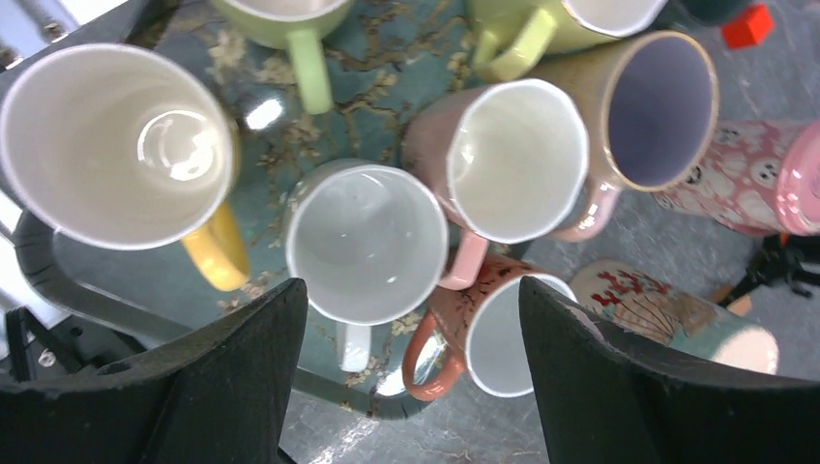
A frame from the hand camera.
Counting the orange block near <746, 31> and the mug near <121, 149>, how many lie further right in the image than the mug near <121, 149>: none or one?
One

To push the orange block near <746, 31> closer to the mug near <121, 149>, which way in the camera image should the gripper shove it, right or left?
Left

